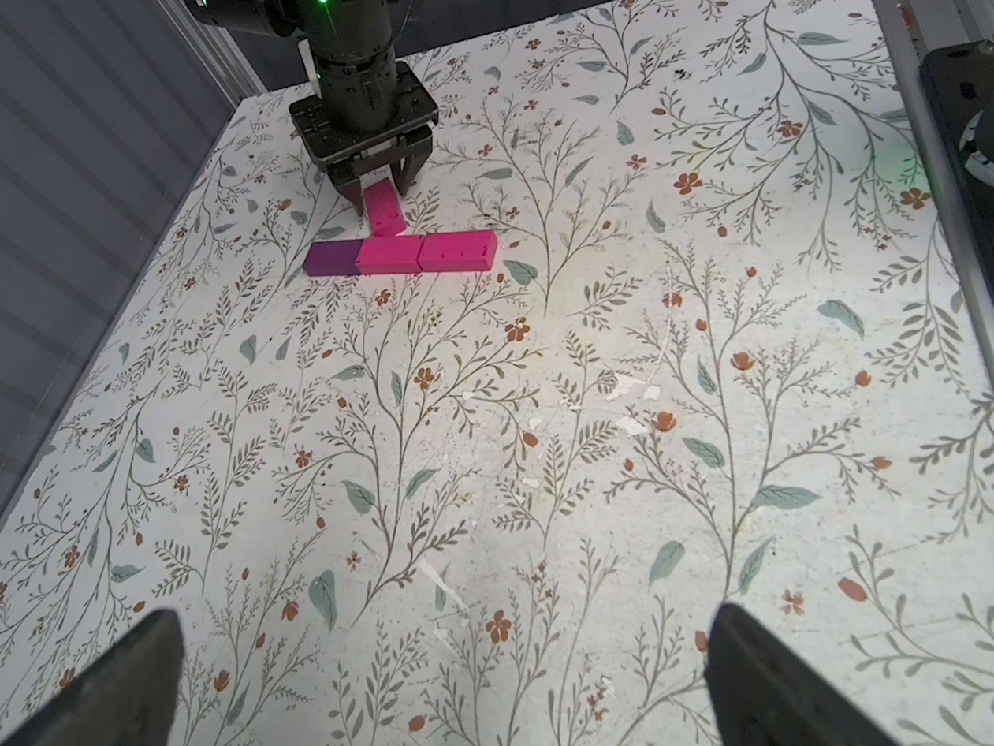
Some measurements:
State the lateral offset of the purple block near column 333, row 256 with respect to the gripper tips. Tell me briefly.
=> Around 9.5 centimeters left.
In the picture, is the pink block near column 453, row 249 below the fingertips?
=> No.
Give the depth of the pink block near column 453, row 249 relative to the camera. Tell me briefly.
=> Estimated at 42.3 centimeters.
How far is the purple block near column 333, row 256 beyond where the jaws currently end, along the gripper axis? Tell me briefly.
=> About 38.8 centimeters.
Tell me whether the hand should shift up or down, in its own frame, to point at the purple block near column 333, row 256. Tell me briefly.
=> It's down.
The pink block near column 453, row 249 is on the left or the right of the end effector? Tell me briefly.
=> Confirmed: right.
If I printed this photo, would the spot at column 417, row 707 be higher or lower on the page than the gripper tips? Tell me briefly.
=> In the photo, the spot at column 417, row 707 appears lower than the gripper tips.
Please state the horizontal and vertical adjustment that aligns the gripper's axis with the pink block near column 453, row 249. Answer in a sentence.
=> It's 1.1 centimeters right and 5.0 centimeters down in the gripper's frame.
